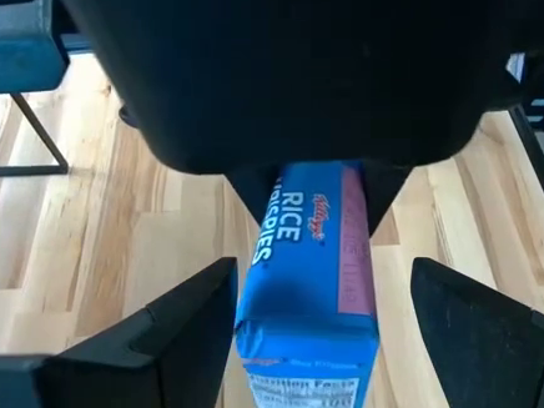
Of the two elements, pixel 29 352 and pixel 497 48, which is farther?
pixel 29 352

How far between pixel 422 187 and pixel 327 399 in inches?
13.99

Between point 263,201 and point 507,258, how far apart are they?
36.2 cm

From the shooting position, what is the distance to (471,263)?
0.40 meters

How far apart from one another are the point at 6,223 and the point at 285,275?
1.259ft

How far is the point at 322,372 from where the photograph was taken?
0.387ft

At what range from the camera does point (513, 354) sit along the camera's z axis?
0.204ft

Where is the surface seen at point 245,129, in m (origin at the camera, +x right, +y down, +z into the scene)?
(-0.003, -0.009, 0.049)

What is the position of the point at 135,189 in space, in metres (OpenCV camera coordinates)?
(-0.140, -0.015, 0.424)

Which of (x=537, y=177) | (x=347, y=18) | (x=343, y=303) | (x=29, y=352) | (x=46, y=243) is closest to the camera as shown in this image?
(x=347, y=18)

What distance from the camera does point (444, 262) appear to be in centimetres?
39.8

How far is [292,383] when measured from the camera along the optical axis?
0.12 m

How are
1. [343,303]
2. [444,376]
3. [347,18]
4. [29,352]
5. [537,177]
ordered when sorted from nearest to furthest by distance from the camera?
[347,18], [444,376], [343,303], [29,352], [537,177]

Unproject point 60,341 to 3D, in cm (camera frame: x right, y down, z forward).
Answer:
(-17.8, 11.6, 34.8)

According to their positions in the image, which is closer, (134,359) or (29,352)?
(134,359)

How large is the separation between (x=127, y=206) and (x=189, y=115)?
15.37 inches

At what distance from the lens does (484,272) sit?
39.5cm

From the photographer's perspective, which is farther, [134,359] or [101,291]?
[101,291]

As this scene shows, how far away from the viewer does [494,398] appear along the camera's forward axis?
0.07 metres

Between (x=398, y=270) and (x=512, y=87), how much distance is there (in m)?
0.32

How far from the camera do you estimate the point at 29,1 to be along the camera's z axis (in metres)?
0.09

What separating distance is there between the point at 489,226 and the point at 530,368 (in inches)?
16.23

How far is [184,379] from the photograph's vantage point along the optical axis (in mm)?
69
